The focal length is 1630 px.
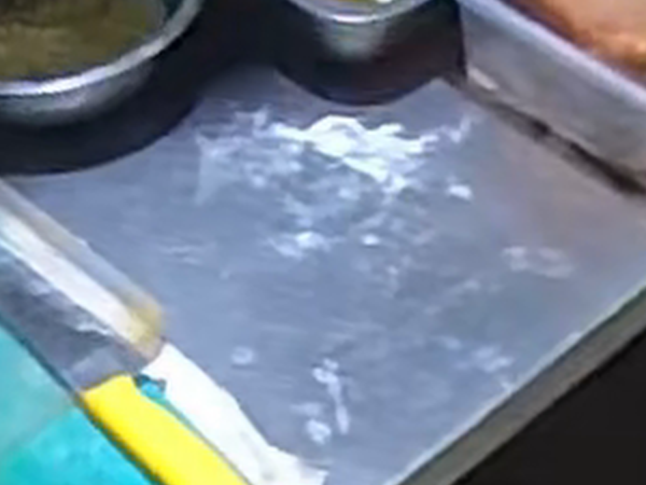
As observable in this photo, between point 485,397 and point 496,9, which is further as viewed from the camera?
point 496,9

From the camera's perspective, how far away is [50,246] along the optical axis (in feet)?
2.790

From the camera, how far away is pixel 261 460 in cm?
75.5

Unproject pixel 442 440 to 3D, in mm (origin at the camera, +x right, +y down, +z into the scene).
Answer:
(55, 93, 787)

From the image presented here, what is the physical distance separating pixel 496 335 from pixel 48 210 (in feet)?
0.794

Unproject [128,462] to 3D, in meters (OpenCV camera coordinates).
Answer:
(-0.090, 0.101, 0.749)

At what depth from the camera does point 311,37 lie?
0.944 meters

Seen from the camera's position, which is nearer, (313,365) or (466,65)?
(313,365)

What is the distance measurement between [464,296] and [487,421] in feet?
0.239

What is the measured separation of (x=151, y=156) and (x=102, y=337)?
14.3 cm

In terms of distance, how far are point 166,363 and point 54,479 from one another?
86 millimetres

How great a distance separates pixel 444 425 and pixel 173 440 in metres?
0.131

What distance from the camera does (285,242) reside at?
34.55 inches

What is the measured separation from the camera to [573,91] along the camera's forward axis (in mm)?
924

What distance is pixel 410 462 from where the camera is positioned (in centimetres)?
77.9

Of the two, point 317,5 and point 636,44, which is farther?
point 317,5

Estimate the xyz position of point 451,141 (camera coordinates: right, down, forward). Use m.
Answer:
(0.070, -0.056, 0.921)

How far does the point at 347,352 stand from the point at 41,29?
0.941ft

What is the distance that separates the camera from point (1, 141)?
90.1cm

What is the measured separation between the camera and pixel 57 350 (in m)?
0.802

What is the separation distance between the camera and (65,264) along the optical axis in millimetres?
841
